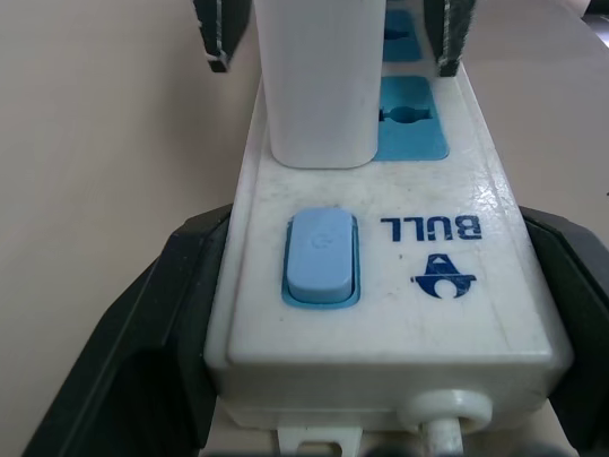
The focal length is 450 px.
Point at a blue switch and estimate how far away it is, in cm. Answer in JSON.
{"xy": [321, 253], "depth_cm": 7.5}
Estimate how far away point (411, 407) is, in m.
0.072
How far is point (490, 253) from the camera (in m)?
0.078
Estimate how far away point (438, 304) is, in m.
0.072
